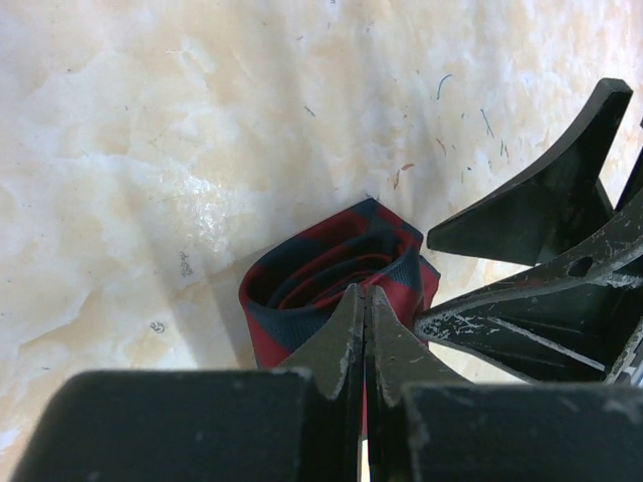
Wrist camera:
The depth of the point at <409, 360> is 0.084 meters.
The distance from the point at <216, 309> to the point at <11, 44> is 0.113 meters.
From the lens, the point at <277, 203> is about 0.202 meters away.
The camera is separated from the point at <216, 309> by 0.188 meters.
Straight-line distance, the point at <409, 360> to the point at <34, 74>: 0.146 meters.
From the lens, the point at <294, 136> is about 0.204 meters away.
The depth of the point at <34, 74> is 0.146 meters.
From the lens, the point at <561, 438> is about 0.029 meters away.
